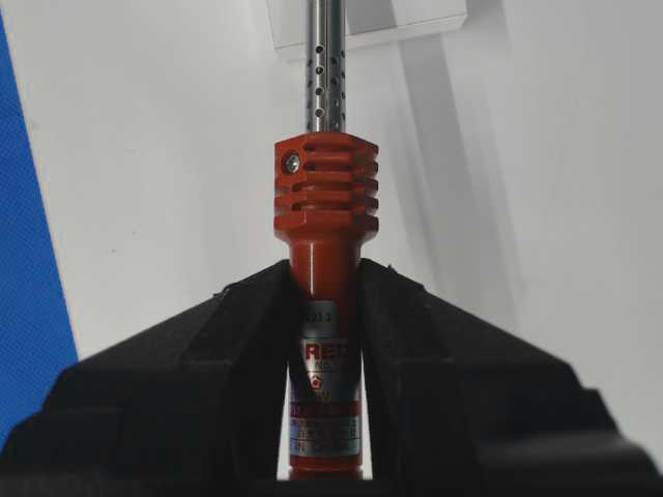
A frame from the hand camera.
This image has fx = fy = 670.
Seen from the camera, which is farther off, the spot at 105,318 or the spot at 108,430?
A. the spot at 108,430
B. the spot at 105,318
B
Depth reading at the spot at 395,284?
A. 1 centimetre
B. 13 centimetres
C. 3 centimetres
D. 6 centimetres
B
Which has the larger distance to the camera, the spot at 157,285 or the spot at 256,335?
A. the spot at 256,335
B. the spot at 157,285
B
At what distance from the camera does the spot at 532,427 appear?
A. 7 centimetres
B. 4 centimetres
A
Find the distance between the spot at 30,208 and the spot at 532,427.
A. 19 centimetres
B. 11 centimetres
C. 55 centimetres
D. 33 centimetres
A
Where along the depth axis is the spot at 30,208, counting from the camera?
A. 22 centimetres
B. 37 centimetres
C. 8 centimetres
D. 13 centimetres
A
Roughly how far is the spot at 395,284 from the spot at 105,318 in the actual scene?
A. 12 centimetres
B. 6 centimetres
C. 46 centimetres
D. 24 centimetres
A
